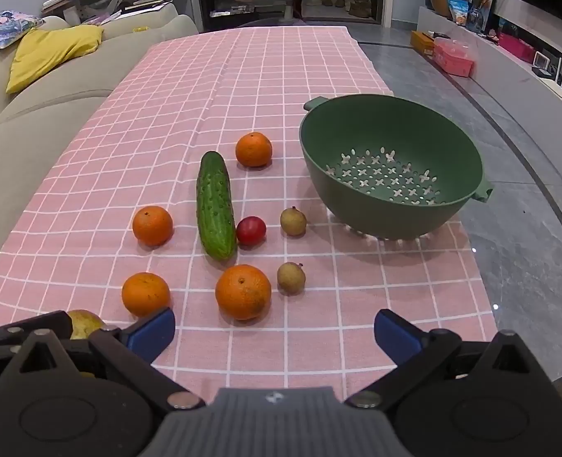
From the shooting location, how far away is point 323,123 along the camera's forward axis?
34.8cm

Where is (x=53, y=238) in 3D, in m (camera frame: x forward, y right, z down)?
(0.337, -0.307, 0.011)

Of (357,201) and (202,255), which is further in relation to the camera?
(202,255)

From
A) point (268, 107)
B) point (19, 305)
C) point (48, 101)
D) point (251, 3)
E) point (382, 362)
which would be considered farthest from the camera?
point (251, 3)

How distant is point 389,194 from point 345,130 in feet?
0.321

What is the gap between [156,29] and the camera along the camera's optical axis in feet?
3.659

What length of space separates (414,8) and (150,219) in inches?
123.19

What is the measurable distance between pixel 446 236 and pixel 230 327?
0.248 metres

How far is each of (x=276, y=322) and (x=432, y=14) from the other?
2740 millimetres

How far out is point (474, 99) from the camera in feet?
4.647

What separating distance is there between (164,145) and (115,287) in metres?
0.243

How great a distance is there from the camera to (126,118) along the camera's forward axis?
1.714 ft

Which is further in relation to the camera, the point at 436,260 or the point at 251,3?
the point at 251,3

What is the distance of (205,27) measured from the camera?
2291 mm

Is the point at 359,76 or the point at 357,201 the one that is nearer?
the point at 357,201

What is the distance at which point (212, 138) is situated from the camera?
0.445 metres

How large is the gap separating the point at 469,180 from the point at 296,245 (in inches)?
7.92

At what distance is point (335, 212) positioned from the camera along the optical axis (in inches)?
11.95

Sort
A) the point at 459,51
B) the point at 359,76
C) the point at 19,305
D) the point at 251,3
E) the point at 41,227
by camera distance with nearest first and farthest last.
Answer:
the point at 19,305, the point at 41,227, the point at 359,76, the point at 459,51, the point at 251,3

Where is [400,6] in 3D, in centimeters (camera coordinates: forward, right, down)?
(221.3, 113.0, -209.7)

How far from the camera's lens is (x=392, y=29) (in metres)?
2.343

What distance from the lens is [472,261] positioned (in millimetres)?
291

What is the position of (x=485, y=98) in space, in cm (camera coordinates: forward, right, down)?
(143.5, 121.6, -78.0)
